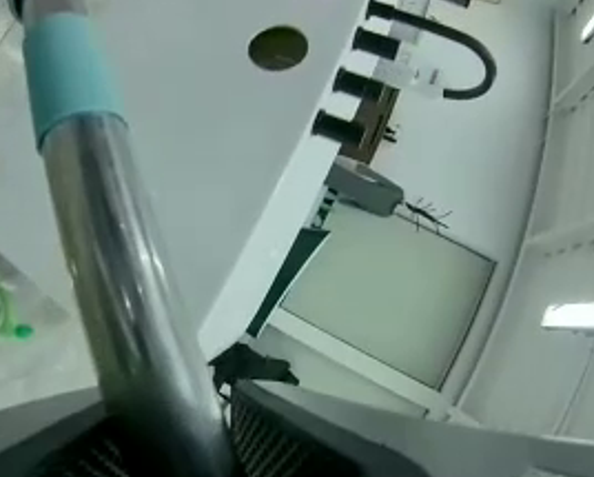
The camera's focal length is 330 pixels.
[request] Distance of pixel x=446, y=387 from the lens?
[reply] Somewhere near 368.4 centimetres.
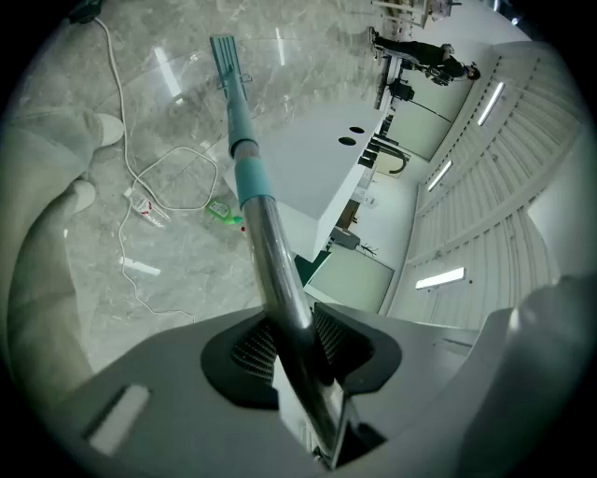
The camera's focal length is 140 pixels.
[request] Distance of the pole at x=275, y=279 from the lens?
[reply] Somewhere near 9.3 centimetres.
